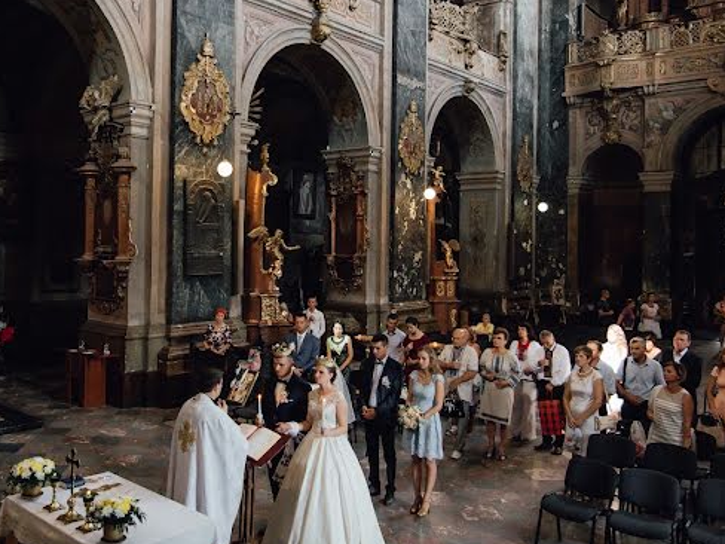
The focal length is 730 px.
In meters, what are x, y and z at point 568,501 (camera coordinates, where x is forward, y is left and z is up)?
(6.00, -1.53, -1.73)

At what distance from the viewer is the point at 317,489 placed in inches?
205

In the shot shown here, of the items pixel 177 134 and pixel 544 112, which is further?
pixel 544 112

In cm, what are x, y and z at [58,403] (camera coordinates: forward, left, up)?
(987, 425, -184)

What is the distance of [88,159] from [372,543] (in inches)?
282

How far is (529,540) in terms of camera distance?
6302 mm

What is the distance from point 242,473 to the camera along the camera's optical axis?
4.95 m

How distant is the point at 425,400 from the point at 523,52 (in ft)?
49.1

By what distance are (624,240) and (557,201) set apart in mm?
2787

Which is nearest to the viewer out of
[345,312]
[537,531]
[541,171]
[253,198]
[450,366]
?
[537,531]

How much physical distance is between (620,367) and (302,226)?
10.9 m

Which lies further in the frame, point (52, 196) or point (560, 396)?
point (52, 196)

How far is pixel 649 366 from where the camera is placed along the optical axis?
29.3 ft

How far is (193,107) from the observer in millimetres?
10302

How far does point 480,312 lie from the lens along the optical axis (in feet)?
60.6

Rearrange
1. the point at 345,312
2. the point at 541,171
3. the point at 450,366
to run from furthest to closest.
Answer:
the point at 541,171, the point at 345,312, the point at 450,366

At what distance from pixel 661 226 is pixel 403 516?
1612 centimetres

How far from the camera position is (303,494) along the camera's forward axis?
17.2 ft

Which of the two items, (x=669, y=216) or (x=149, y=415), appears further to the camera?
(x=669, y=216)

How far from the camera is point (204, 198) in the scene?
10543 millimetres

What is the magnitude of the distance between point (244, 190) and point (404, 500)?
20.8 ft

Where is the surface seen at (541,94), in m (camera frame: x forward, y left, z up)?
(20.67, -4.80, 4.90)

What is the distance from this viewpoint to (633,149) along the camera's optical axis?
68.4 feet
